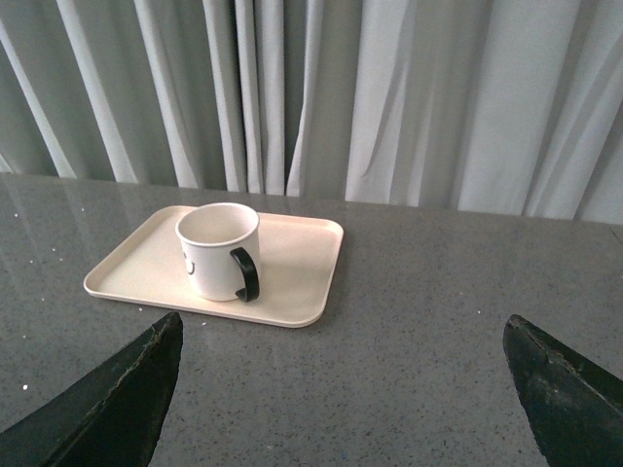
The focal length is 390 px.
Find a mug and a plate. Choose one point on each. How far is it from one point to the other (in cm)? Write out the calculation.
Mug: at (217, 252), depth ≈ 40.6 cm
Plate: at (302, 262), depth ≈ 53.0 cm
Gap across the image ≈ 8.7 cm
Depth gap = 53.0 - 40.6 = 12.4 cm
Total distance = √(gap across the image² + depth gap²) = √(8.7² + 12.4²) = 15.1 cm
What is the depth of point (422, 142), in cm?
59.3
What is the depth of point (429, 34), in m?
0.499
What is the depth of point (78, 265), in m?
0.529
